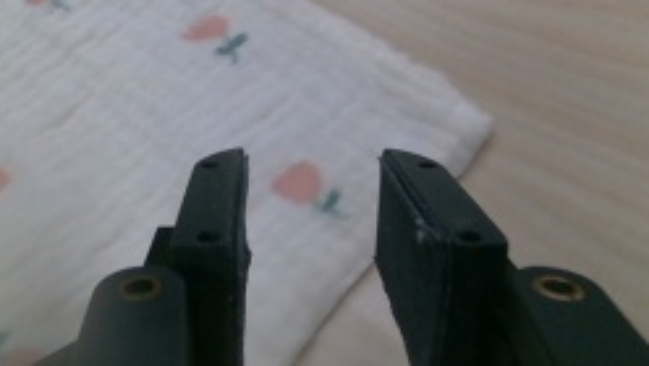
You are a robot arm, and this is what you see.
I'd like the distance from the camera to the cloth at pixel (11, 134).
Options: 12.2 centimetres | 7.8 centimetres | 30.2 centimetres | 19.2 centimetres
19.2 centimetres
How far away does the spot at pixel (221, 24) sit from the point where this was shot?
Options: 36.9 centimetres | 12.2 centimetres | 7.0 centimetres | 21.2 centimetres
21.2 centimetres
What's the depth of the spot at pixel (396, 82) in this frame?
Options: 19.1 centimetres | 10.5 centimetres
19.1 centimetres
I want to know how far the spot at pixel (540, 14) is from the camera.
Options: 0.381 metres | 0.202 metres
0.202 metres
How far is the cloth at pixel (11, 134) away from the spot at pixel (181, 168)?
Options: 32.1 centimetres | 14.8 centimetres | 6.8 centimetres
6.8 centimetres
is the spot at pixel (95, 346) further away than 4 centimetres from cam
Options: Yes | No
Yes
